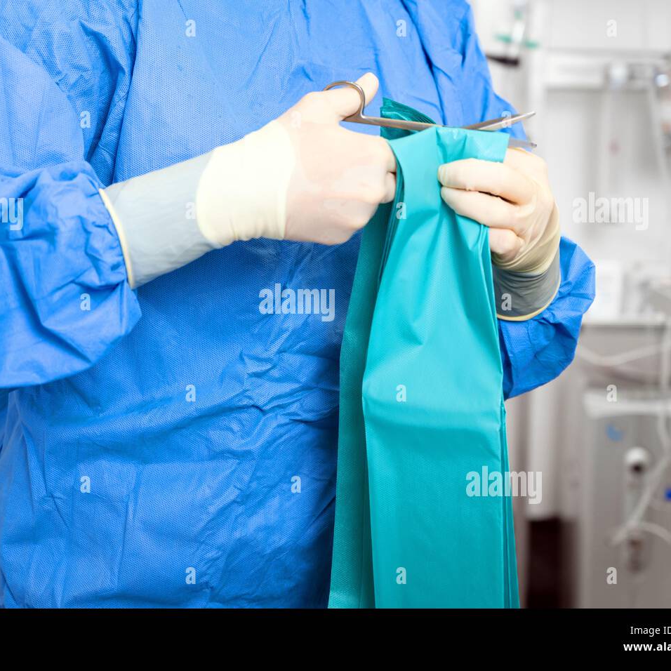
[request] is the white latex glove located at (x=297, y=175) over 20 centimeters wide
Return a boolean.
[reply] False
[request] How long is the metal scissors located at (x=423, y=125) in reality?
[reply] The estimate for the length of the metal scissors located at (x=423, y=125) is 17.6 centimeters.
